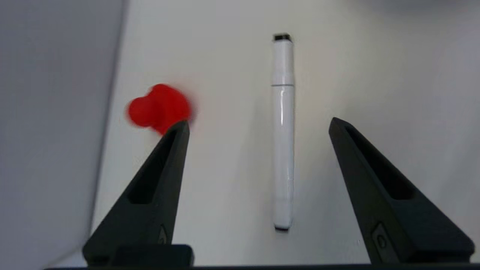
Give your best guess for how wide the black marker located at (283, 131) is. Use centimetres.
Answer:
Approximately 1.7 centimetres.
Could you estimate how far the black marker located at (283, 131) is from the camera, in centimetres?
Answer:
Approximately 20.4 centimetres.
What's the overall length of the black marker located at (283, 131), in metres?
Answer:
Approximately 0.168 metres.
